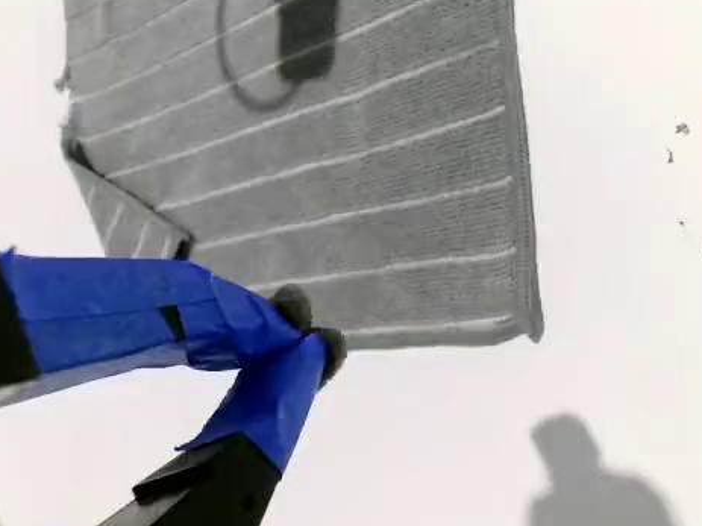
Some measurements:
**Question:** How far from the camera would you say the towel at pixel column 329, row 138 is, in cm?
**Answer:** I'd estimate 29.8 cm.

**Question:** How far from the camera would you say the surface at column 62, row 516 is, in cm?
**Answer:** I'd estimate 41.5 cm.

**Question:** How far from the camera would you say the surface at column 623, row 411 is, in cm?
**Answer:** I'd estimate 21.1 cm.

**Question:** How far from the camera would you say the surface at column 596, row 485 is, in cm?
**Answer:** I'd estimate 21.5 cm.

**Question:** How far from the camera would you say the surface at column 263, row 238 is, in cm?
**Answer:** I'd estimate 32.2 cm.

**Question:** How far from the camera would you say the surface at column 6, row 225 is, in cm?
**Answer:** I'd estimate 50.4 cm.

